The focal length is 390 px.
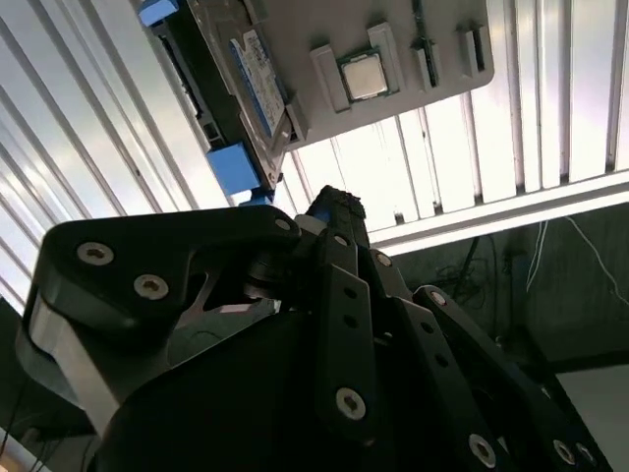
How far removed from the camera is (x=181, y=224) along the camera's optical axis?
9.2 centimetres

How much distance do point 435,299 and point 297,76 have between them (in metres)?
0.263

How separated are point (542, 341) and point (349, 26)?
172.3 cm

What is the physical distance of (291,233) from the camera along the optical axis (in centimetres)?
11.0

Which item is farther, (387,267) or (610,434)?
(610,434)

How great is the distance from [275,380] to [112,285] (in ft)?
0.110

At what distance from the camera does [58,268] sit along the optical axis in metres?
0.067

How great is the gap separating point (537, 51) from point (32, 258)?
1.845 feet

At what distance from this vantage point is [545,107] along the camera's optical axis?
33.9 cm

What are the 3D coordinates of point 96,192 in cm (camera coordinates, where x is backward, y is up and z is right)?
(-40.5, 4.4, -22.6)

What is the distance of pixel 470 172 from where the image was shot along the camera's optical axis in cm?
37.4

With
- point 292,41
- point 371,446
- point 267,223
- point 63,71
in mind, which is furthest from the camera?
point 63,71

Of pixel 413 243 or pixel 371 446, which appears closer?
pixel 371 446

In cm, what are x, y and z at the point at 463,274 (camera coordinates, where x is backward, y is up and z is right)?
(-136.6, -14.3, 52.9)

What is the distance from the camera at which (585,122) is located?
34.3cm

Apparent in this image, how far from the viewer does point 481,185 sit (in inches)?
15.05

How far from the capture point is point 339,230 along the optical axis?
0.422 ft

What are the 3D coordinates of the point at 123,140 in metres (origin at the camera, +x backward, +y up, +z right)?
(-0.373, 0.091, -0.182)

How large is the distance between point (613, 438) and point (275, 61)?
1.794m

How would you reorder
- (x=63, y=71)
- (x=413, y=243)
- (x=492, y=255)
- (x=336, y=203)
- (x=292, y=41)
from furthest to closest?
(x=492, y=255) → (x=413, y=243) → (x=63, y=71) → (x=292, y=41) → (x=336, y=203)

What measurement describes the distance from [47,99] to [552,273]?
159.9cm

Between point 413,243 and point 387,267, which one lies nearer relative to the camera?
point 387,267

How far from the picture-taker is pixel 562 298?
1498mm
